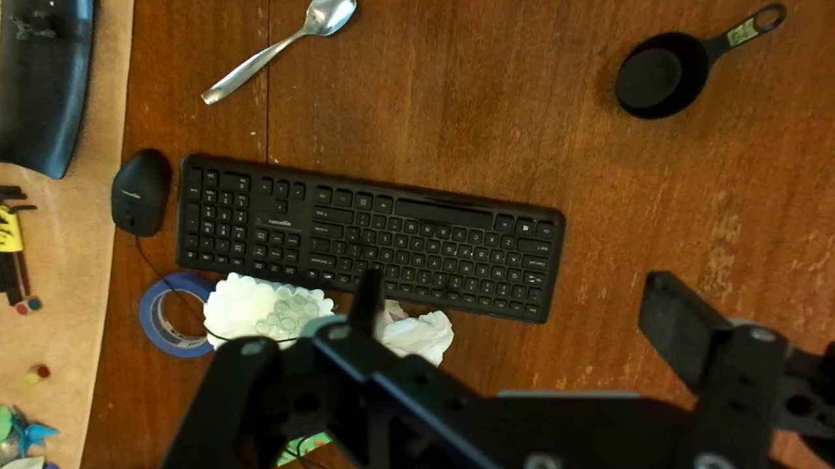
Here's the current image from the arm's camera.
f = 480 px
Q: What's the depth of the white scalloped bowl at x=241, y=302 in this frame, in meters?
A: Approximately 0.559 meters.
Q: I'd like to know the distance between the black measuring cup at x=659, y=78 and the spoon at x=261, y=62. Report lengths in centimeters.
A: Just about 43.0 centimeters.
